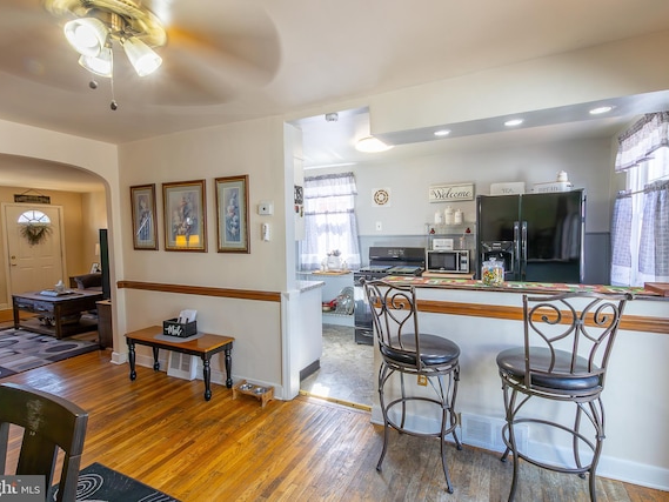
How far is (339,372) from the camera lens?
135 inches

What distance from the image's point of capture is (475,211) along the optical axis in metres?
4.26

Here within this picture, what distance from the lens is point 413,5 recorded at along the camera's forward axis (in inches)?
57.6

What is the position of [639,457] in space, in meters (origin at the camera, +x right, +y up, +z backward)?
(1.70, -1.15, -1.87)

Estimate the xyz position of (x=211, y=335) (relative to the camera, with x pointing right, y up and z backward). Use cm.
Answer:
(-115, -79, -321)

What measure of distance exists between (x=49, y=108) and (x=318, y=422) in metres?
3.12

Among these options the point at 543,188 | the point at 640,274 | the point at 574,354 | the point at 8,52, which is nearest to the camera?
the point at 574,354

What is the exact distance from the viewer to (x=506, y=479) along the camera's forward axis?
191cm

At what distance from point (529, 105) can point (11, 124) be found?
13.1 feet

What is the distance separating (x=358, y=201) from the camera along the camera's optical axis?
5151 millimetres

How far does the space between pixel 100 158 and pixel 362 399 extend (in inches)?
140

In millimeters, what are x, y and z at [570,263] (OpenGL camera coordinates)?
(2378, -129, -3387)

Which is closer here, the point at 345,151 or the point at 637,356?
the point at 637,356

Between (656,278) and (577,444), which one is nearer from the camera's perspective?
(577,444)

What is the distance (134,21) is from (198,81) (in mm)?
674

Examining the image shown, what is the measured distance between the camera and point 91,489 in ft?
6.25

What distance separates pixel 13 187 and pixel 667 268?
9.60 metres

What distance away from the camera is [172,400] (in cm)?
289

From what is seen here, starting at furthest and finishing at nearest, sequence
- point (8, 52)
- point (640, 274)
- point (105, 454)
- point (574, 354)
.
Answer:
point (640, 274), point (105, 454), point (8, 52), point (574, 354)

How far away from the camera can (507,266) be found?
11.9 ft

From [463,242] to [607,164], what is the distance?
1.75 metres

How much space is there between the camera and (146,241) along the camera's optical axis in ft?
12.0

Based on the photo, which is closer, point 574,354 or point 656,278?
point 574,354
